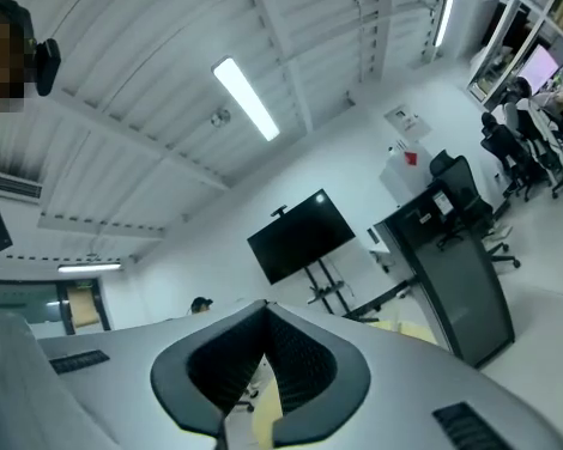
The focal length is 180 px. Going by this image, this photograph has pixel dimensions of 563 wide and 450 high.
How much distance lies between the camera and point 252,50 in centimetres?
199.0

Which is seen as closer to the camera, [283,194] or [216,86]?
[216,86]

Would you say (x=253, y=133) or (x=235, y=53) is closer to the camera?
(x=235, y=53)

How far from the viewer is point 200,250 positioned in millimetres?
4379

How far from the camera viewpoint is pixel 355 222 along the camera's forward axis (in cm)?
357.7

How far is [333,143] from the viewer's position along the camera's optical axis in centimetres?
402.7

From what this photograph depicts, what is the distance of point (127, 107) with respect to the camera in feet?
5.643

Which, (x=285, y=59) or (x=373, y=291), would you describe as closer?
(x=285, y=59)

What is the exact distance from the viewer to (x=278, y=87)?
281.9 centimetres

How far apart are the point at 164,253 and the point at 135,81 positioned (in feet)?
14.662

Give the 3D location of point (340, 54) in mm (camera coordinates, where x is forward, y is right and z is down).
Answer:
(2692, 1309, -3426)

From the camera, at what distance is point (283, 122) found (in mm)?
3676

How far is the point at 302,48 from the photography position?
2.200m

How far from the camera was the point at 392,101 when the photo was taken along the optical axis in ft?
12.105

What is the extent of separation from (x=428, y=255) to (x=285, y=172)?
3590mm

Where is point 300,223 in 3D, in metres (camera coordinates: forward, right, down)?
(3.240, 0.337, -0.030)

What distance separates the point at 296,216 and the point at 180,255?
3.470 meters

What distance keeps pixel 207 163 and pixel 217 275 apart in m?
2.668

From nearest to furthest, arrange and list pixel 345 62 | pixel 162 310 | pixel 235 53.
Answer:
1. pixel 235 53
2. pixel 345 62
3. pixel 162 310

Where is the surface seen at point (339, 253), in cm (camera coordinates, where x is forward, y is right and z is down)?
(353.4, 116.3, 56.9)

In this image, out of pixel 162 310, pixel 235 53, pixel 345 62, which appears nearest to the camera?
pixel 235 53

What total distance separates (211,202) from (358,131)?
422.6 centimetres

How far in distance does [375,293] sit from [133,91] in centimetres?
525.8
